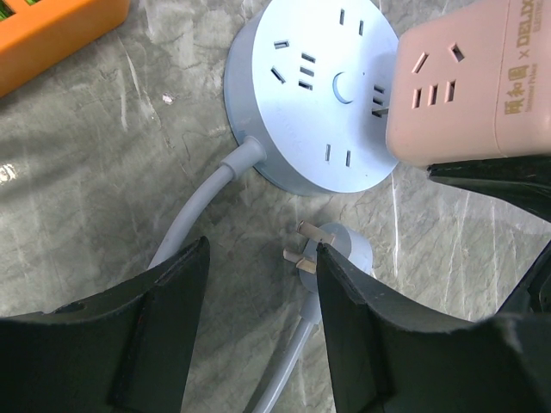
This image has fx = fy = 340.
Query: How far into the scene is the orange block at (x=52, y=35), counting from the camera (mm)? Leave out the unit.
Result: 104
Query: What's the front-to-back distance from the point at (x=119, y=278) to the point at (x=483, y=272), relative to the camera (mm)? Leave out the unit.
Result: 144
Query: the depth at the round pale-blue socket hub at (x=314, y=95) (mm)? Leave out the unit.
Result: 150
Query: Give me the direct distance from the round pale-blue socket hub at (x=314, y=95) to the adapter at (x=469, y=86). In mm, please. Leave out the unit.
Result: 61
Query: Tell me how far into the scene the adapter at (x=469, y=86) sits, measured from the camera. In mm, please. Leave out the unit.
Result: 114
Query: How far away from the viewer does the point at (x=436, y=301) sit (mm)? Leave out the unit.
Result: 246
Query: Compute the depth of the point at (x=355, y=109) in camera coordinates. In mm, please. Leave out the unit.
Result: 162
